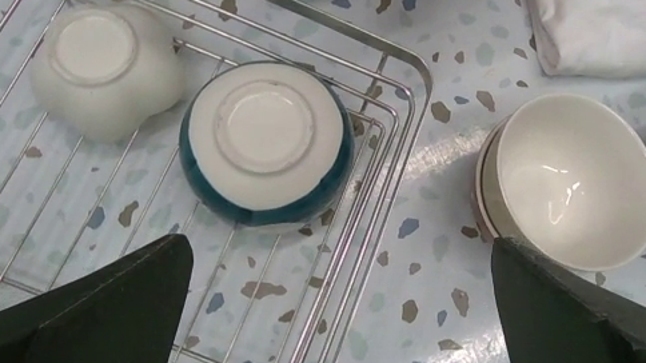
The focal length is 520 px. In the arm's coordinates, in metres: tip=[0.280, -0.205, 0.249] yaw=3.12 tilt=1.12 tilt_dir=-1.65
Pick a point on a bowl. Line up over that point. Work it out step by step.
Bowl: at (267, 139)
Spot straight below the gripper: (314, 284)
Offset right in the picture ≈ -0.033 m
Offset up in the picture ≈ 0.077 m
Picture right, in the arm's axes = (cos(yaw), sin(yaw)) = (cos(3.12), sin(3.12)) = (-1.000, 0.022)
Picture up, in the arm's axes = (-sin(yaw), cos(yaw)) = (-0.022, -1.000)
Move = offset right · picture right + offset up · picture up = -0.033 · (-1.000, 0.022) + 0.077 · (-0.022, -1.000) = (0.031, -0.078) m
New position = tip + move = (0.280, -0.205) + (0.031, -0.078) = (0.311, -0.283) m
Distance to move = √(0.031² + (-0.078)²) = 0.084 m
Lined up before moving (within 0.02 m)? 0.084 ≥ 0.02, so no
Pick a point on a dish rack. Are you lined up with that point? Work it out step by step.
Dish rack: at (38, 204)
Spot straight below the gripper: (314, 284)
Offset right in the picture ≈ -0.194 m
Offset up in the picture ≈ 0.053 m
Picture right, in the arm's axes = (cos(yaw), sin(yaw)) = (cos(3.12), sin(3.12)) = (-1.000, 0.022)
Picture up, in the arm's axes = (-sin(yaw), cos(yaw)) = (-0.022, -1.000)
Move = offset right · picture right + offset up · picture up = -0.194 · (-1.000, 0.022) + 0.053 · (-0.022, -1.000) = (0.193, -0.057) m
New position = tip + move = (0.280, -0.205) + (0.193, -0.057) = (0.473, -0.262) m
Distance to move = √(0.193² + (-0.057)²) = 0.201 m
Lined up (within 0.02 m)? 0.201 ≥ 0.02, so no
